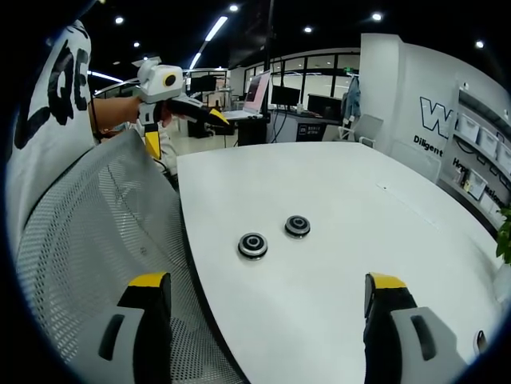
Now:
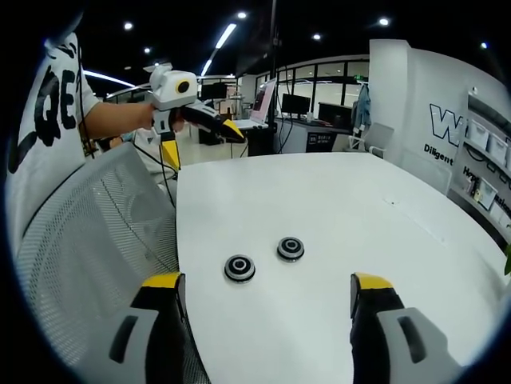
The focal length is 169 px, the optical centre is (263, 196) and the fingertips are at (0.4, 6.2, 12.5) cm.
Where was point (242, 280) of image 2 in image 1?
[256, 257]
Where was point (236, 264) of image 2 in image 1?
[250, 241]
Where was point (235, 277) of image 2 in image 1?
[249, 253]
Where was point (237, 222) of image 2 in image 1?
[243, 204]
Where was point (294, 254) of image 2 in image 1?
[301, 231]
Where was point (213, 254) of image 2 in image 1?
[224, 233]
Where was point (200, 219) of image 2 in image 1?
[205, 203]
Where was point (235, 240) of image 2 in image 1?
[243, 220]
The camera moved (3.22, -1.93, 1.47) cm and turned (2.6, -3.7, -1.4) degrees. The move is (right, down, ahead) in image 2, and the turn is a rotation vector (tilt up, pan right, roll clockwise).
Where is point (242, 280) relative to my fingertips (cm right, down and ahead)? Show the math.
In image 1: (256, 257)
Lens distortion: too large to triangulate
Estimated depth ≈ 20.9 cm
Right of the camera ≈ -2.9 cm
Down from the camera ≈ 11.5 cm
Offset = (right, down, depth) - fingertips = (-2.9, 11.5, 20.9) - (0.4, 6.2, 12.5) = (-3.3, 5.3, 8.4) cm
Would the fingertips close on that exact spot? no
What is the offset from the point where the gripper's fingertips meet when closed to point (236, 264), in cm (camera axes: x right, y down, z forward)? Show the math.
In image 1: (250, 241)
Lens distortion: small
Without the rotation = (250, 241) rotated by (-2.6, 3.7, 1.4) degrees = (260, 249)
Disparity in x = 260 - 236 = 24 px
Pixels from centre = 260 - 263 = -3 px
Depth = (focal length · move right - pixels from centre · move ahead) / disparity = (169 · 3.22 - (-3) · 1.47) / 24 = (544.18 - (-4.41)) / 24 = 548.59 / 24 = 22.9 cm
Right of the camera ≈ -3.8 cm
Down from the camera ≈ 9.8 cm
Offset = (right, down, depth) - fingertips = (-3.8, 9.8, 22.9) - (0.4, 6.2, 12.5) = (-4.2, 3.6, 10.4) cm
Would the fingertips close on that exact spot? no
